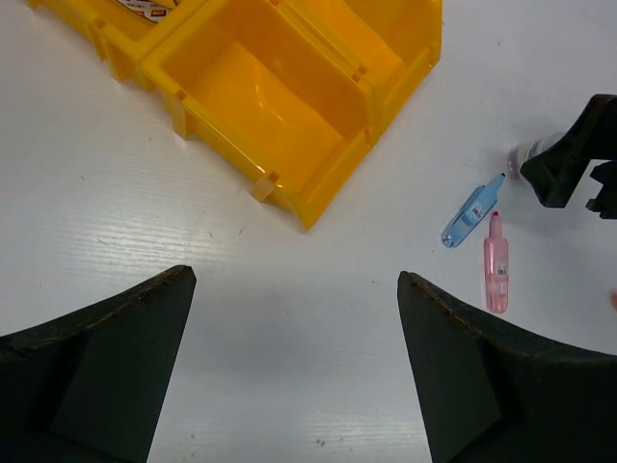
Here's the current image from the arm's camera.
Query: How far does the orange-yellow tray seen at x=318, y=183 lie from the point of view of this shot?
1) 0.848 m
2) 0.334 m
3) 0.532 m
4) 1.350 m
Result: 2
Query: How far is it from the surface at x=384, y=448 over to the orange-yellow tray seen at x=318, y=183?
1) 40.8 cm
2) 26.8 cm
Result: 2
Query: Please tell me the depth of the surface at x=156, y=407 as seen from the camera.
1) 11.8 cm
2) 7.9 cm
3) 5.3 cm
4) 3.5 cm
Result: 1
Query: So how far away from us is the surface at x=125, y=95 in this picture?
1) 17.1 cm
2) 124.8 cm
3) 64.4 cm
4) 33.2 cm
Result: 4
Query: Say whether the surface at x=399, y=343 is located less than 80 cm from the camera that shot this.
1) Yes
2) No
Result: 1
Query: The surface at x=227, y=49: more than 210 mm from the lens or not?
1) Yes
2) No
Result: 1
